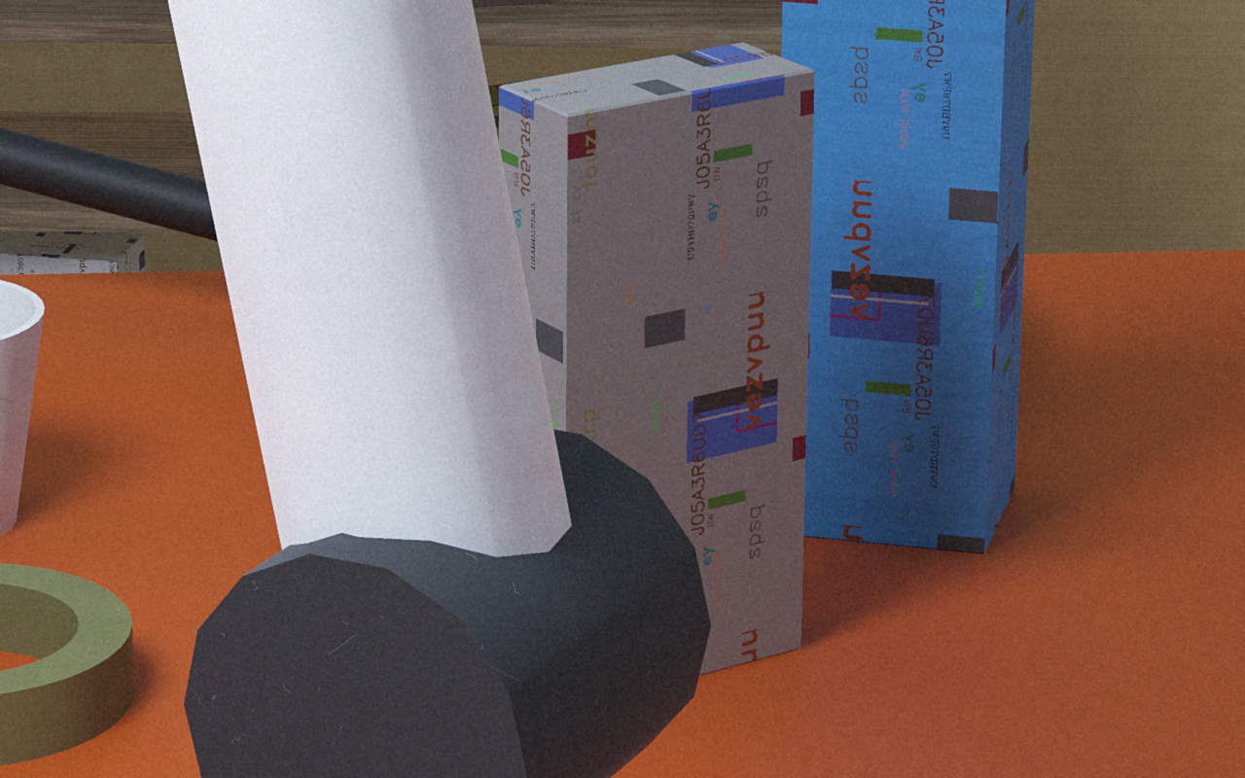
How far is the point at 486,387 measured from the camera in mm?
1020

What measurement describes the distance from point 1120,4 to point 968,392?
8.602 feet

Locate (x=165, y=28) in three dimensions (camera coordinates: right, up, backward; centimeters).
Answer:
(-31.5, 24.9, -311.6)

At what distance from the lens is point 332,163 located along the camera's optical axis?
99.8 centimetres

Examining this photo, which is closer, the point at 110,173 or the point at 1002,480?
the point at 1002,480

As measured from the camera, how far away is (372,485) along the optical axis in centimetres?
101.7

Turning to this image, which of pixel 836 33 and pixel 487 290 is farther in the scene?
pixel 836 33

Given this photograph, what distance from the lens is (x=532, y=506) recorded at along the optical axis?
1031mm

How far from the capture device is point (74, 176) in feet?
5.785

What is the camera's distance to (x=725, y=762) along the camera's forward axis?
4.585ft

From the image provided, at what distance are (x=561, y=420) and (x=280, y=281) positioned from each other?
396 mm

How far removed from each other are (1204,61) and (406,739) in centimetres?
319.7

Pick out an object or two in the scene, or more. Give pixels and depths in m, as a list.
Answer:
- box [681, 301]: 1.410 m

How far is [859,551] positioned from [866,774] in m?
0.183

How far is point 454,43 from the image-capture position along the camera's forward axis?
100.8 cm

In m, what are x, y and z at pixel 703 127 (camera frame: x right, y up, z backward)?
(0.025, 0.081, -1.395)

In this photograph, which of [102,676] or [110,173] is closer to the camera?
[102,676]

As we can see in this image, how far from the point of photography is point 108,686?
1412mm
